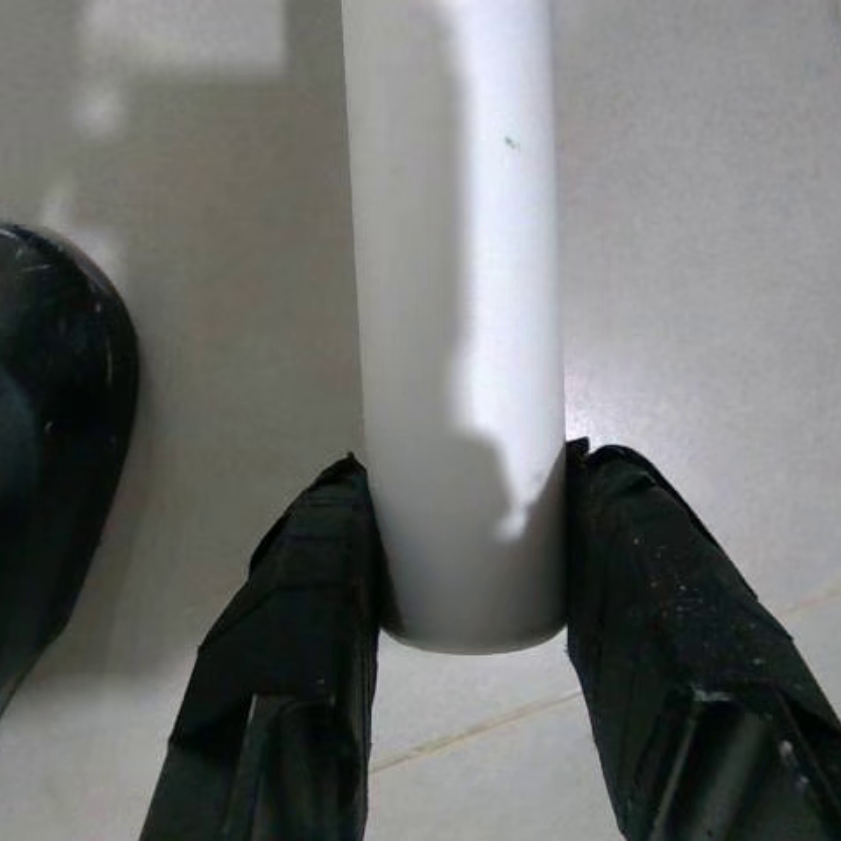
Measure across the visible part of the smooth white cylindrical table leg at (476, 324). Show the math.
Actual size ≈ 2.5 cm
Edge pixels: (359, 329), (559, 322)
Size in the image = √((559 − 359)² + (329 − 322)²) = 200 px
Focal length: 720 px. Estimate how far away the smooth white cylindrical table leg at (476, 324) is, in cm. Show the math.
Depth = focal length × actual size ÷ size in the image = 720 × 2.5 ÷ 200 = 9.0 cm
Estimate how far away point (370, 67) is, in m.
0.085
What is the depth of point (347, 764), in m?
0.064
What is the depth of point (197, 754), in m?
0.061
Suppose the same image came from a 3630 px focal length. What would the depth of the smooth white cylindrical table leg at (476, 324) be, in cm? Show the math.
Depth = focal length × actual size ÷ size in the image = 3630 × 2.5 ÷ 200 = 45.4 cm
